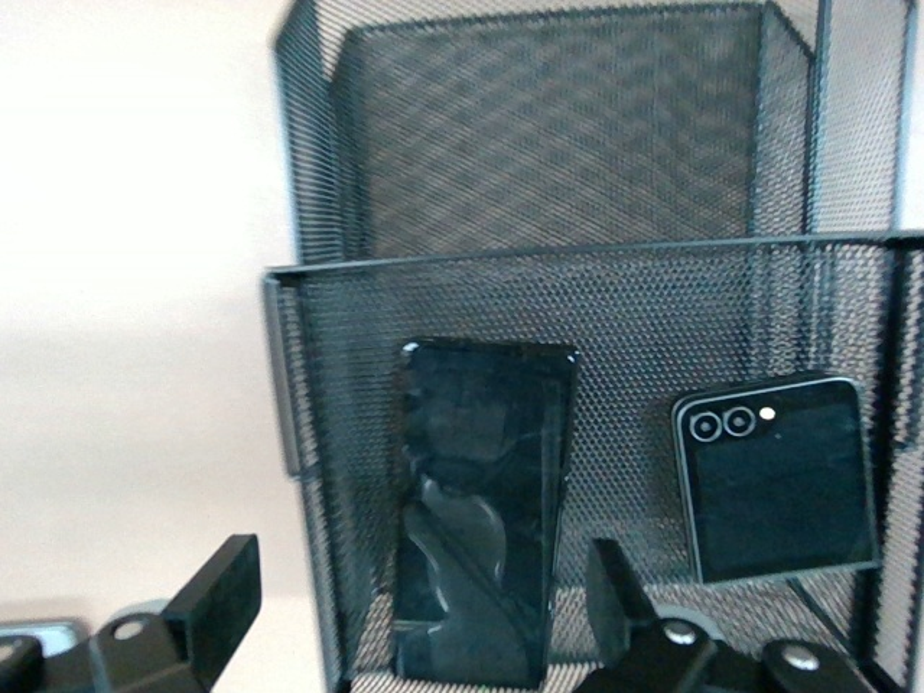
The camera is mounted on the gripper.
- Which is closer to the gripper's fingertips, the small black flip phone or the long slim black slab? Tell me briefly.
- Pretty sure it's the long slim black slab.
